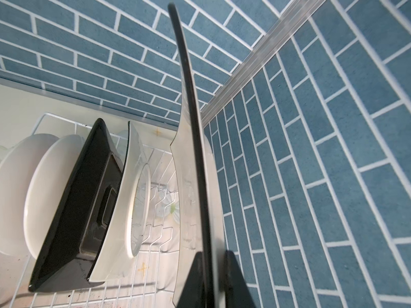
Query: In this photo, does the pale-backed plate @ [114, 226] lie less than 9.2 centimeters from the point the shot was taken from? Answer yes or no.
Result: no
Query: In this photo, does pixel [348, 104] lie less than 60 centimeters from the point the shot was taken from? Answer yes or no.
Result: yes
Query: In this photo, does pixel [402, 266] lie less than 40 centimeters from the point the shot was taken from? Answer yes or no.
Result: yes
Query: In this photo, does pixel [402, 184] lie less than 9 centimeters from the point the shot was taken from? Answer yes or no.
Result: no
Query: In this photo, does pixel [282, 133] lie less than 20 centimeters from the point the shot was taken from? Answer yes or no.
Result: no
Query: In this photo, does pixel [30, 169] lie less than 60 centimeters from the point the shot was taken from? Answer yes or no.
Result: yes
